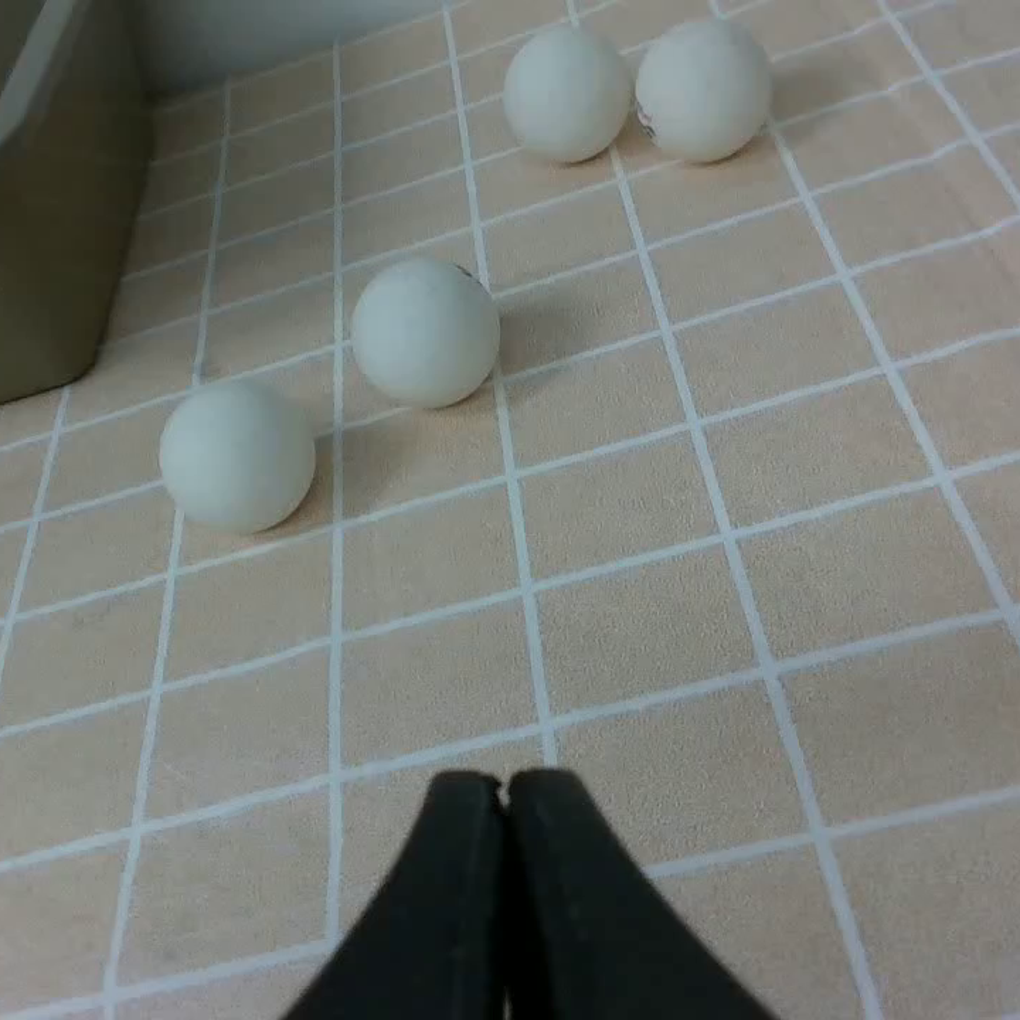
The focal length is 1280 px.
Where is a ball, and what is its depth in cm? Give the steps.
Location: (425, 313)
Edges: (358, 299), (492, 366)
Apparent span = √((492 - 358)² + (366 - 299)²) = 150 px
True span ≈ 3.9 cm
Depth = focal length × true span / apparent span = 1280 × 3.9 / 150 = 33.3 cm
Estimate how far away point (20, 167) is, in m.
0.366
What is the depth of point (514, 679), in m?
0.283
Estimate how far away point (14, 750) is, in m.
0.319
